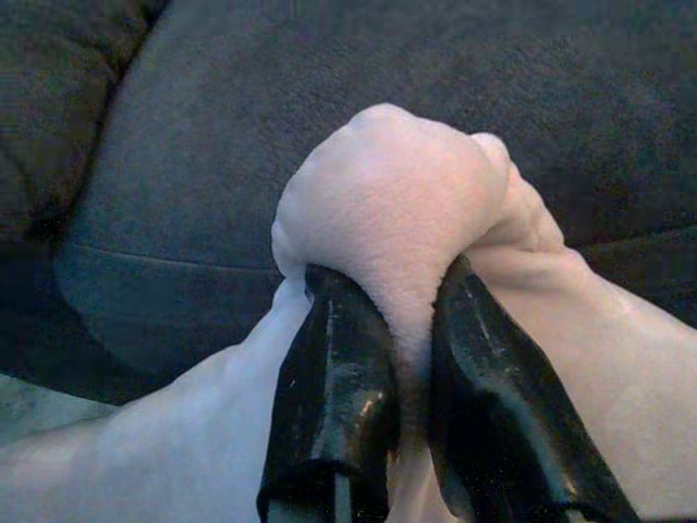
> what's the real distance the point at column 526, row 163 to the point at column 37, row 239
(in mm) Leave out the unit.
237
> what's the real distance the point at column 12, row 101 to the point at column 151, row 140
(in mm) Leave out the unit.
61
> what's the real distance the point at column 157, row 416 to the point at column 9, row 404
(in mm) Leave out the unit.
820
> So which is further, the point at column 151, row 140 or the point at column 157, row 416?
point at column 151, row 140
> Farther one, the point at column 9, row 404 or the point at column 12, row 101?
point at column 9, row 404
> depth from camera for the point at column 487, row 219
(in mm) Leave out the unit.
84
